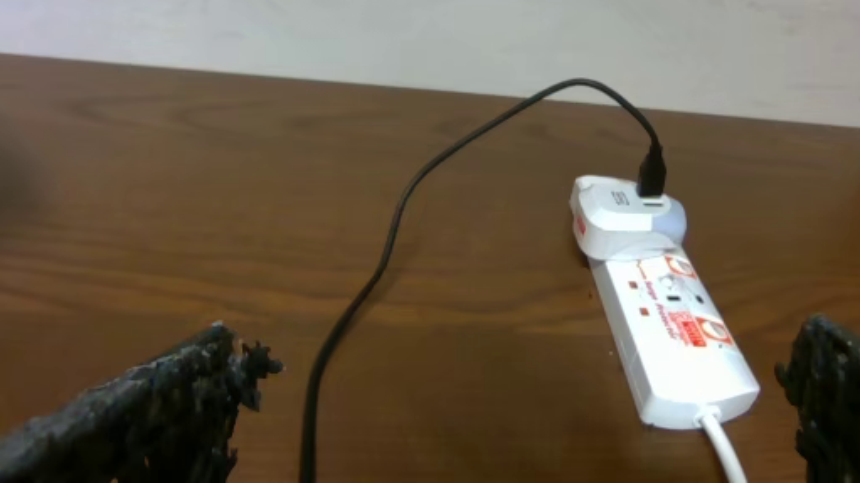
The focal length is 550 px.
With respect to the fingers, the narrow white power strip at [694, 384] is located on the right.
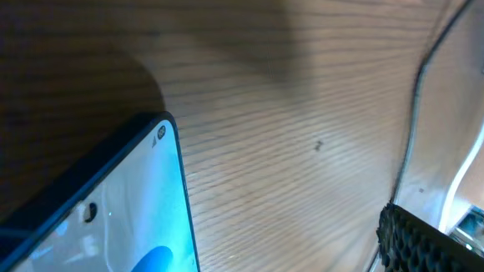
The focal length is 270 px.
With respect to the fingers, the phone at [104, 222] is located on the left.
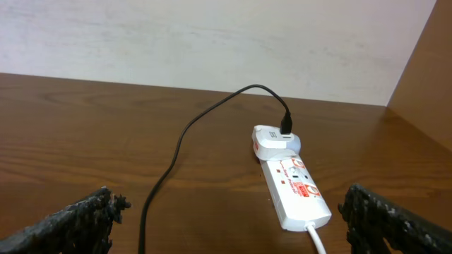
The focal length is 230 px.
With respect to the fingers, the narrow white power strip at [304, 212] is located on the right.
